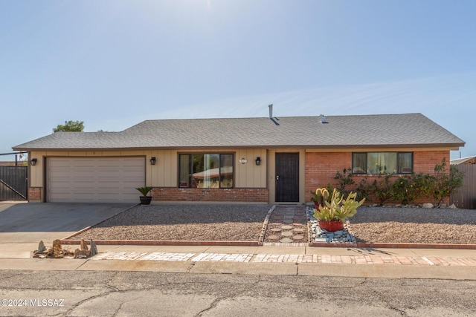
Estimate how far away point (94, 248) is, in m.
9.04
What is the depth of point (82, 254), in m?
8.81
